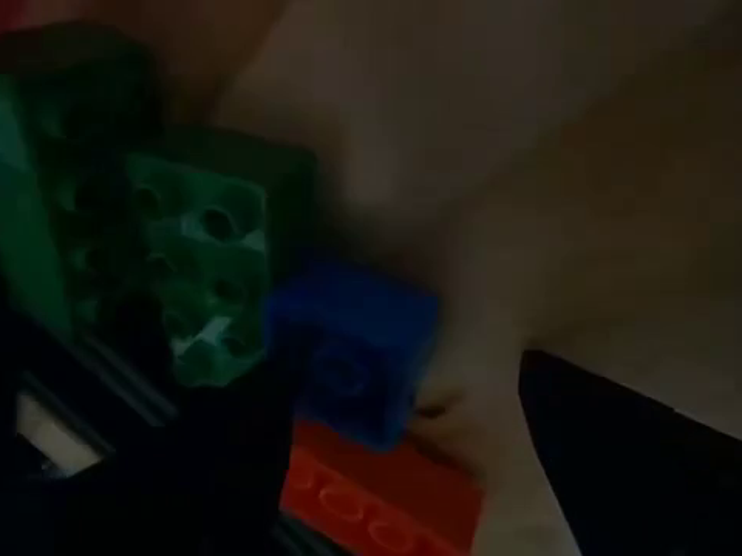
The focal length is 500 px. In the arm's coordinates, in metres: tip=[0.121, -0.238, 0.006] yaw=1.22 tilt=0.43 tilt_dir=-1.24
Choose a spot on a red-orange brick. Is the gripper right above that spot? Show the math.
Red-orange brick: at (379, 493)
Spot straight below the gripper: (412, 369)
Gap right in the picture ≈ -0.004 m
Gap up in the picture ≈ -0.040 m
Picture right, in the arm's axes = (cos(yaw), sin(yaw)) = (cos(1.22), sin(1.22)) = (0.344, 0.939)
Picture up, in the arm's axes = (-sin(yaw), cos(yaw)) = (-0.939, 0.344)
Move = gap right * picture right + gap up * picture up = -0.004 * (0.344, 0.939) + (-0.040) * (-0.939, 0.344) = (0.036, -0.018) m
Target = tip + move = (0.121, -0.238) + (0.036, -0.018) = (0.157, -0.256) m
Length of the move = sqrt(0.036^2 + (-0.018)^2) = 0.040 m
Lined up (within 0.02 m)? 0.040 >= 0.02, so no
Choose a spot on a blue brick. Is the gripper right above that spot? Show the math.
Blue brick: at (351, 354)
Spot straight below the gripper: (412, 369)
Gap right in the picture ≈ -0.011 m
Gap up in the picture ≈ 0.009 m
Picture right, in the arm's axes = (cos(yaw), sin(yaw)) = (cos(1.22), sin(1.22)) = (0.344, 0.939)
Picture up, in the arm's axes = (-sin(yaw), cos(yaw)) = (-0.939, 0.344)
Move = gap right * picture right + gap up * picture up = -0.011 * (0.344, 0.939) + 0.009 * (-0.939, 0.344) = (-0.012, -0.007) m
Target = tip + move = (0.121, -0.238) + (-0.012, -0.007) = (0.109, -0.245) m
Length of the move = sqrt((-0.012)^2 + (-0.007)^2) = 0.014 m
Lined up (within 0.02 m)? 0.014 < 0.02, so yes
